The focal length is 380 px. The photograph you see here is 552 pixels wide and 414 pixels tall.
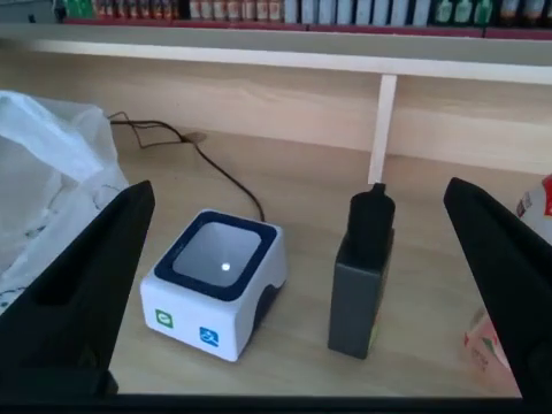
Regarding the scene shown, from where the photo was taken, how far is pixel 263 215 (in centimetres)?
48.9

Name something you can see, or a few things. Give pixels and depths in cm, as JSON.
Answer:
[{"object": "dark pump bottle", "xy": [361, 286], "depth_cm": 26.7}, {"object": "scanner", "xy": [214, 282], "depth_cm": 31.8}]

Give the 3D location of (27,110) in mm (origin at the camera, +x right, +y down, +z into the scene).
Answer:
(-308, -119, 464)

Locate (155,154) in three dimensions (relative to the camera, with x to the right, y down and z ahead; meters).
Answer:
(-0.207, -0.090, 0.651)

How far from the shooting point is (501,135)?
0.543 m

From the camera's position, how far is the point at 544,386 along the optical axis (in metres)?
0.078

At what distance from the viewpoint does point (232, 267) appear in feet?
1.080

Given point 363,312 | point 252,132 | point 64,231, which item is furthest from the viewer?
point 252,132

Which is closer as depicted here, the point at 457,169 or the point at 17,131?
the point at 17,131

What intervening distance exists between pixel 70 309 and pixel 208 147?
61.0 cm

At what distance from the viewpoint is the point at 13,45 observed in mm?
641

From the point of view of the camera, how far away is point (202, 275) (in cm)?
32.5

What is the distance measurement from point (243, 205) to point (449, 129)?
32.6 centimetres

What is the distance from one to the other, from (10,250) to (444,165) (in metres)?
0.608

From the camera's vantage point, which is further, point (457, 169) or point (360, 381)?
point (457, 169)

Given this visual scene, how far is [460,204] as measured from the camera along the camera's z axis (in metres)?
0.110

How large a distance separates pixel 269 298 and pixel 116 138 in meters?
0.512

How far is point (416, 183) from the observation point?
21.79 inches
